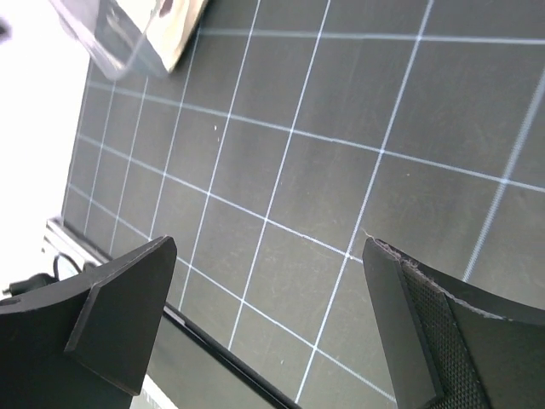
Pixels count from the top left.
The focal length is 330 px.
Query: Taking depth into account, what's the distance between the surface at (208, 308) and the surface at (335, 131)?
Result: approx 28.6 cm
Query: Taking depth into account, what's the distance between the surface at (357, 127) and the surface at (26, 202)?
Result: approx 73.2 cm
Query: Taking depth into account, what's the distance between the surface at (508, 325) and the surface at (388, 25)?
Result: approx 33.4 cm
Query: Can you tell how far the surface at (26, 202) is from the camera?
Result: Close to 71.8 cm.
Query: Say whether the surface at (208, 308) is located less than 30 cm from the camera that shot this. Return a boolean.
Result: False
